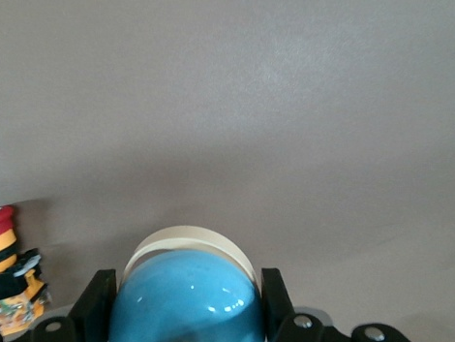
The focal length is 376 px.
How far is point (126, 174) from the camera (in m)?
0.256
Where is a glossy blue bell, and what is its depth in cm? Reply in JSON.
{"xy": [186, 316], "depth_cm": 12.1}
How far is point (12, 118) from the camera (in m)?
0.253
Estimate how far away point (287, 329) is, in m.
0.109
